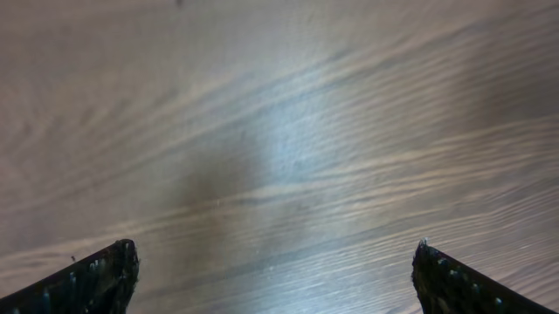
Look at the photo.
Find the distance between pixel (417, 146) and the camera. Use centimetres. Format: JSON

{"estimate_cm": 31.0}

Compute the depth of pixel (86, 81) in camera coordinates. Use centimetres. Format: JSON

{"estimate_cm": 28.2}

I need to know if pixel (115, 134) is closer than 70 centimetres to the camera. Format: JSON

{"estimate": true}

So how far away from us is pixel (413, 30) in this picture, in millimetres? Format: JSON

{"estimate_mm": 312}

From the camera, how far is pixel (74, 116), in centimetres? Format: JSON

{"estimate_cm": 28.1}

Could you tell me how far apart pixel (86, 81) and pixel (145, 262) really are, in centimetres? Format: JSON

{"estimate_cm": 19.1}

